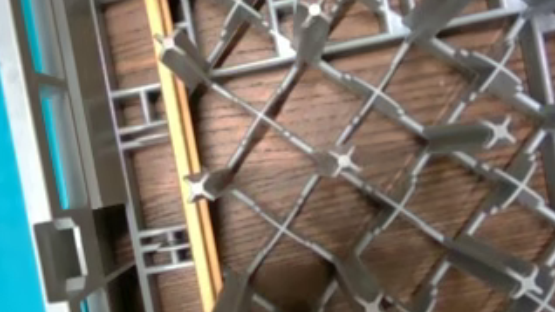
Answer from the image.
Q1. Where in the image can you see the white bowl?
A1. no white bowl in this image

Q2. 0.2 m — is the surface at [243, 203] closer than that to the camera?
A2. nope

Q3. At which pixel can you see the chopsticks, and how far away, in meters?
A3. [185, 168], 0.276 m

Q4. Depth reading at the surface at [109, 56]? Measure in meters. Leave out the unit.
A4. 0.299

